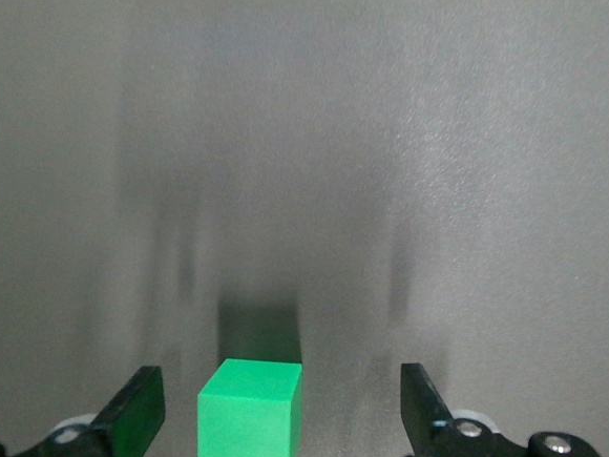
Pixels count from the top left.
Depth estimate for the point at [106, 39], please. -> 176 mm
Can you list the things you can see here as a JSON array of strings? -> ["green cube", "two black gripper fingers", "grey surface"]
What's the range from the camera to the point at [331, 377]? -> 176 mm
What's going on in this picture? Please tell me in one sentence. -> A bright green cube sits on a plain grey surface between the two black fingers of a gripper.
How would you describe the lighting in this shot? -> Dim and soft, with blurry shadows and reflections
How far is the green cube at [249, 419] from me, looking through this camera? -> 146 mm
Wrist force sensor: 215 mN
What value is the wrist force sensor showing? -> The wrist force sensor reads 215 mN.
